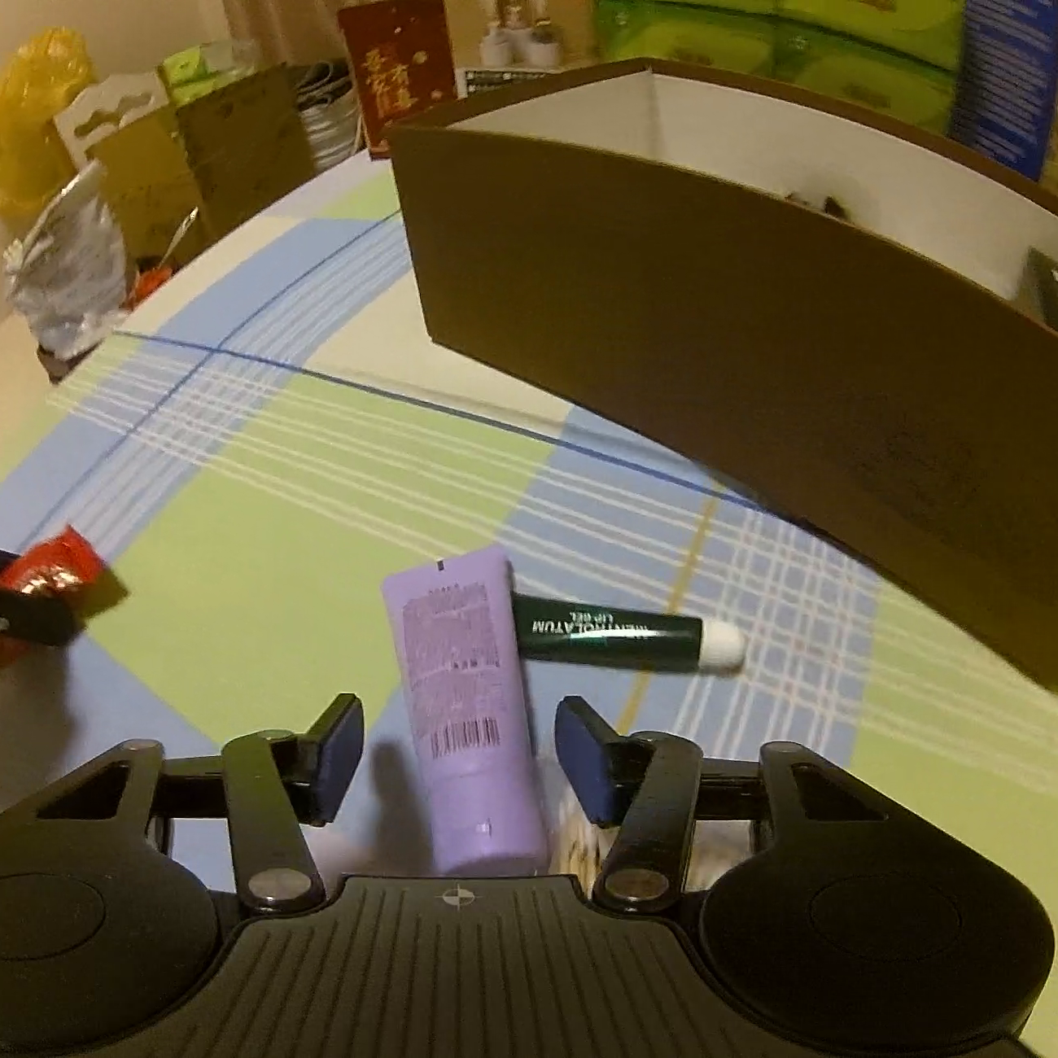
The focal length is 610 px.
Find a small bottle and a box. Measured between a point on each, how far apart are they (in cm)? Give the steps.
Small bottle: at (452, 611), depth ≈ 18.3 cm
Box: at (230, 152), depth ≈ 87.7 cm
Offset in the image plane ≈ 88.4 cm
Depth offset = 87.7 - 18.3 = 69.4 cm
Straight-line distance = √(offset in the image plane² + depth offset²) = √(88.4² + 69.4²) = 112.4 cm
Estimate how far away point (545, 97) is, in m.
0.248
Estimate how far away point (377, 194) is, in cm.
42.1
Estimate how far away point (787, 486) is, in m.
0.195
